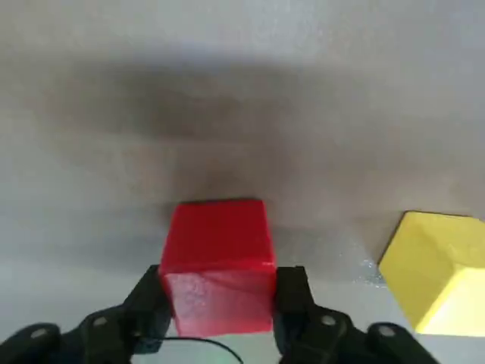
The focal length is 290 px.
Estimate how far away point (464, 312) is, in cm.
14.7
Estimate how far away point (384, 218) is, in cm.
18.0
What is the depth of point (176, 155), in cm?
15.0
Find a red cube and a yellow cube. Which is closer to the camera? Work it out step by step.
Red cube: at (220, 250), depth ≈ 12.3 cm
Yellow cube: at (436, 269), depth ≈ 14.6 cm
Compare the depths: 12.3 < 14.6
Answer: red cube
